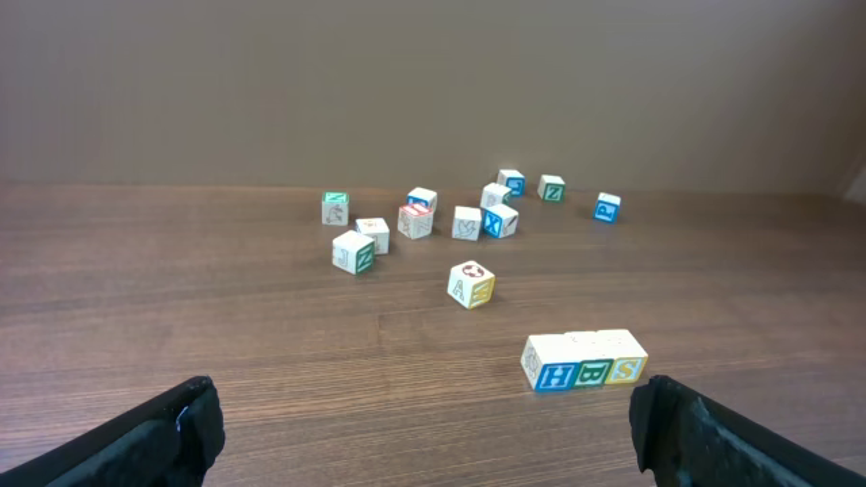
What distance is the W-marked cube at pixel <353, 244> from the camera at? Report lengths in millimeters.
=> 430 millimeters
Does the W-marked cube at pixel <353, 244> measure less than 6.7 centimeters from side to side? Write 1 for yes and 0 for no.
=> 1
